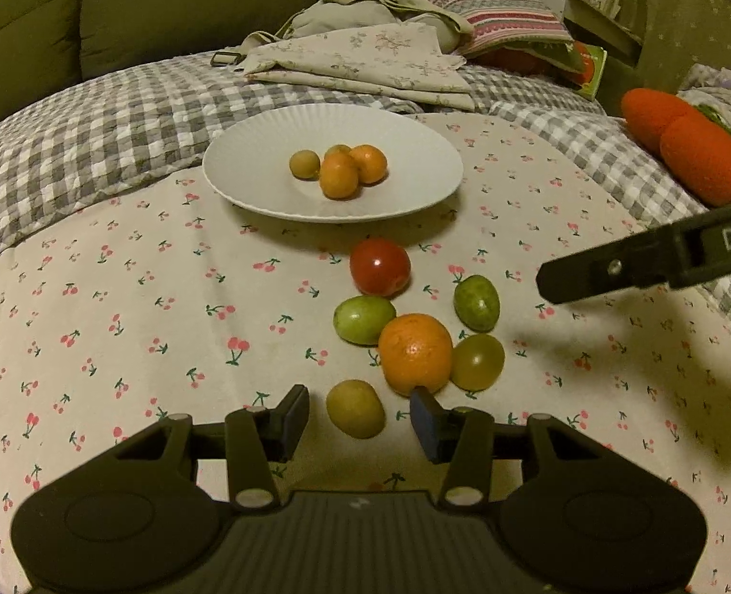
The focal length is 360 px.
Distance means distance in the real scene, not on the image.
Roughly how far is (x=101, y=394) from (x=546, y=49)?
842 mm

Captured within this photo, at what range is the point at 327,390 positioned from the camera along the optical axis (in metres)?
0.177

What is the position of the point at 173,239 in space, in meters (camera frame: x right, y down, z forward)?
(-0.143, -0.044, 0.238)

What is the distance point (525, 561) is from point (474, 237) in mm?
253

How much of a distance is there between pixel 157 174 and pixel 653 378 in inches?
17.77

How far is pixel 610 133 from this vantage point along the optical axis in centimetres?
35.8

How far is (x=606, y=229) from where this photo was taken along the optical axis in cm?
29.3

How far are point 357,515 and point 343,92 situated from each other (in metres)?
0.431

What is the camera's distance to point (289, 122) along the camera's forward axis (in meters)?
0.320

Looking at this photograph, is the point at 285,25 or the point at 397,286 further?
the point at 285,25

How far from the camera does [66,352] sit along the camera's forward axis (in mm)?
168

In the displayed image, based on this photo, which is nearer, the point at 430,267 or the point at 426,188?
the point at 430,267

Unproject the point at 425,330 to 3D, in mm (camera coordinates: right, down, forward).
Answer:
(28, 15, 162)

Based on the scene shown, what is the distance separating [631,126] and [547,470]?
1.797 ft

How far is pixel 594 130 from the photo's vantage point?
35.7cm

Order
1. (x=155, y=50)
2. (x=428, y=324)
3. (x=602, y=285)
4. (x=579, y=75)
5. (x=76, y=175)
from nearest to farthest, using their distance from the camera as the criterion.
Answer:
(x=602, y=285)
(x=428, y=324)
(x=76, y=175)
(x=155, y=50)
(x=579, y=75)

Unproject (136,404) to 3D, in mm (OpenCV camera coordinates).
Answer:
(-123, 57, 156)

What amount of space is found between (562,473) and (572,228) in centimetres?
29.9

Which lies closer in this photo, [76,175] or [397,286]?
[397,286]

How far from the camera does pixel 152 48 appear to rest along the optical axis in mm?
513

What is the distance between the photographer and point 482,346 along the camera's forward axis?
0.582 feet

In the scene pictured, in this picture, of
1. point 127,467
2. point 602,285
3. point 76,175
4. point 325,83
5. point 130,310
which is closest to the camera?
point 127,467

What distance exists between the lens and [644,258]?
98 millimetres
